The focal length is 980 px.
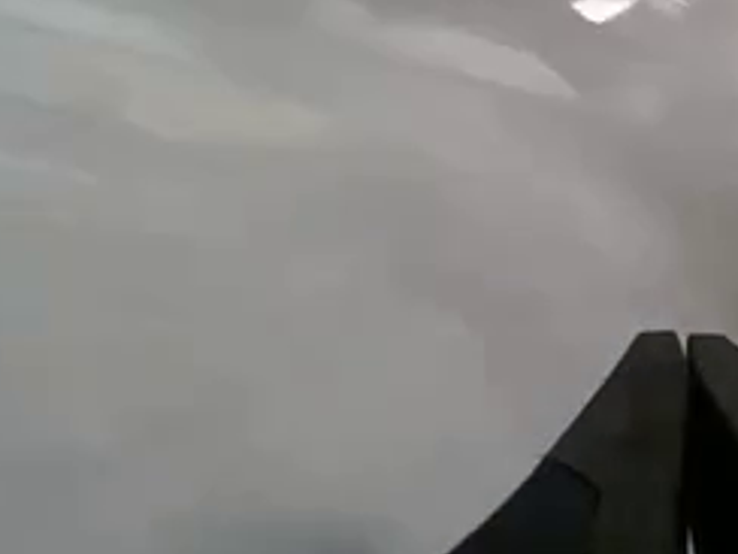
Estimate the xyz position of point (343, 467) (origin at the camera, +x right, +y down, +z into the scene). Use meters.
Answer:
(-0.006, 0.053, 0.290)

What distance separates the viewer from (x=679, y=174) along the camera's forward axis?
0.251m

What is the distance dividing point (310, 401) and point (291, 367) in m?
0.011

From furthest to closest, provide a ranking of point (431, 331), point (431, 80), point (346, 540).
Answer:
point (346, 540)
point (431, 331)
point (431, 80)

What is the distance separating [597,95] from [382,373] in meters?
0.096

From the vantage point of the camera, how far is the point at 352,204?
0.256 m

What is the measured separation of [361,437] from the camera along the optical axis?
28.6 cm

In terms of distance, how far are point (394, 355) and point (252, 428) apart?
0.043 metres

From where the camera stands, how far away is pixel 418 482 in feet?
0.959

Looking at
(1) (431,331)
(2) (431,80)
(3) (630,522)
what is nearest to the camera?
(3) (630,522)

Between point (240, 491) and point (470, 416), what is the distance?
6.7cm

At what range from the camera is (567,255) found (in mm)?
261

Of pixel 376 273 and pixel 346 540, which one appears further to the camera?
pixel 346 540

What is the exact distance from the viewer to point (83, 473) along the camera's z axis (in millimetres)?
290

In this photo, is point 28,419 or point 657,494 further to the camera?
point 28,419

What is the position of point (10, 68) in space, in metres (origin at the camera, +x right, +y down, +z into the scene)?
(-0.079, -0.048, 0.243)

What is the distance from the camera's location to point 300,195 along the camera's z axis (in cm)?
25.5

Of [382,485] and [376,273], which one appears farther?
[382,485]

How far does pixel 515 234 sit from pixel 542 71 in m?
0.045

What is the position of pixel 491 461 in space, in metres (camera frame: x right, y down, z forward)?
(0.036, 0.054, 0.290)

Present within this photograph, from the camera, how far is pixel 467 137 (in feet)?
0.812

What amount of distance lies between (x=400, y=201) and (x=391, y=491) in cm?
9.0

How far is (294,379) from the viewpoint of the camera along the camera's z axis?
0.912 feet
